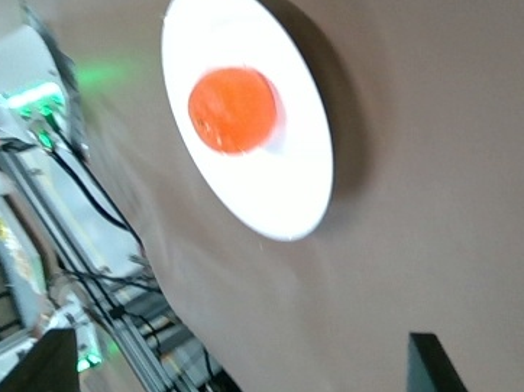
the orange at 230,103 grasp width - 7.1 centimetres.
